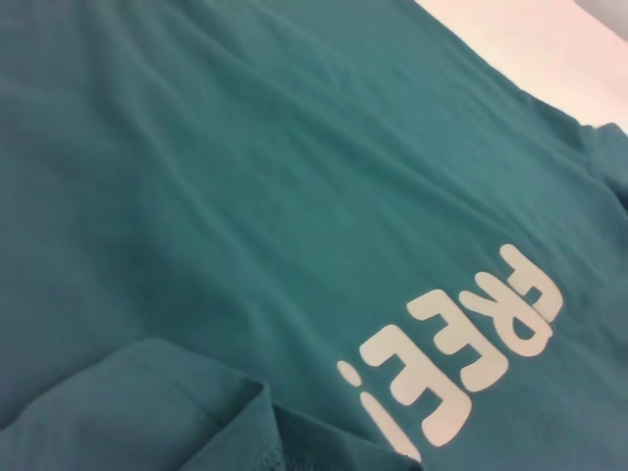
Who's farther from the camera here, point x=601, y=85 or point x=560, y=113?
Point x=601, y=85.
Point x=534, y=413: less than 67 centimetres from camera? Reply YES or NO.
YES.
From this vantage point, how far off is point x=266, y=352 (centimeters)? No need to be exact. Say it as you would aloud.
Twenty-four centimetres.
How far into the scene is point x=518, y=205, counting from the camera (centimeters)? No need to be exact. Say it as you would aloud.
Thirty-nine centimetres.
